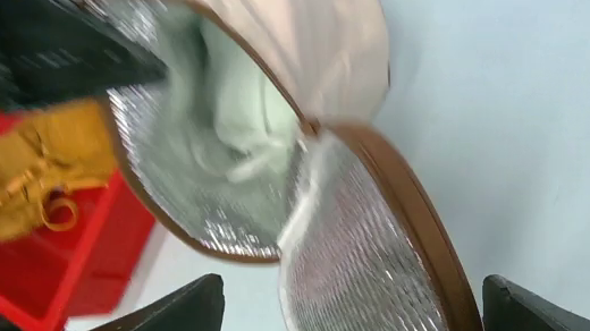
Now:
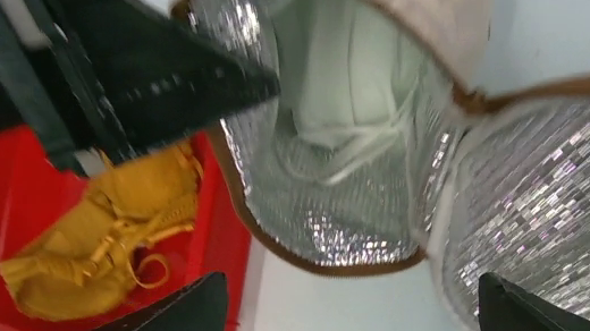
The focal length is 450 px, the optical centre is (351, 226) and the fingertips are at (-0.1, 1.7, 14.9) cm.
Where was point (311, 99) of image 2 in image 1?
[228, 105]
